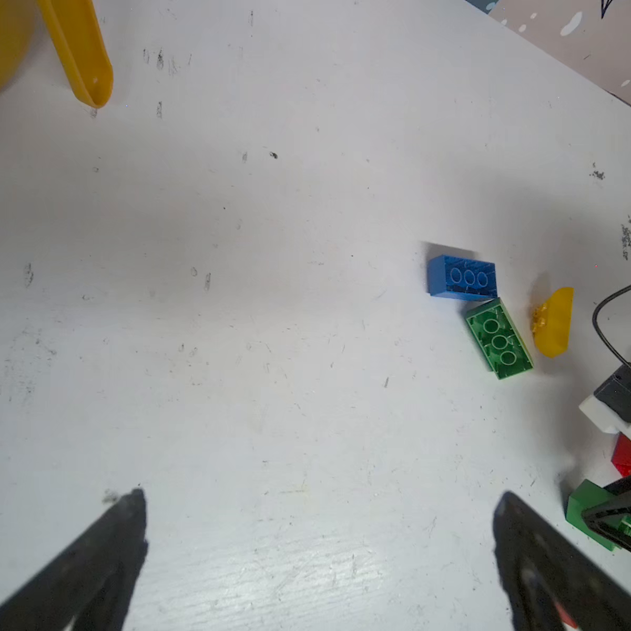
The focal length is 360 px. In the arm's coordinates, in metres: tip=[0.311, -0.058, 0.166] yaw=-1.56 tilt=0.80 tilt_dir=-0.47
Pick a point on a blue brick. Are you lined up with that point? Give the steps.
Blue brick: pixel (461, 279)
Where the gripper would land if lowered straight down: (216, 441)
Offset right in the image ≈ 0.199 m
Offset up in the image ≈ 0.120 m
Image right, in the arm's axes = (cos(yaw), sin(yaw)) = (cos(-1.56), sin(-1.56)) = (0.011, -1.000)
Image up, in the arm's axes = (-sin(yaw), cos(yaw)) = (1.000, 0.011)
Move = offset right * image right + offset up * image up = 0.199 * (0.011, -1.000) + 0.120 * (1.000, 0.011) = (0.122, -0.198) m
New position = tip + move = (0.311, -0.058) + (0.122, -0.198) = (0.433, -0.256) m
Distance to move = sqrt(0.122^2 + (-0.198)^2) = 0.233 m
Lined up (within 0.02 m)? 0.233 >= 0.02, so no
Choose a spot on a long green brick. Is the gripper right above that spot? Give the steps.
Long green brick: pixel (489, 321)
Where the gripper would land if lowered straight down: (216, 441)
Offset right in the image ≈ 0.236 m
Offset up in the image ≈ 0.088 m
Image right, in the arm's axes = (cos(yaw), sin(yaw)) = (cos(-1.56), sin(-1.56)) = (0.011, -1.000)
Image up, in the arm's axes = (-sin(yaw), cos(yaw)) = (1.000, 0.011)
Move = offset right * image right + offset up * image up = 0.236 * (0.011, -1.000) + 0.088 * (1.000, 0.011) = (0.091, -0.235) m
New position = tip + move = (0.311, -0.058) + (0.091, -0.235) = (0.402, -0.293) m
Distance to move = sqrt(0.091^2 + (-0.235)^2) = 0.252 m
Lined up (within 0.02 m)? 0.252 >= 0.02, so no
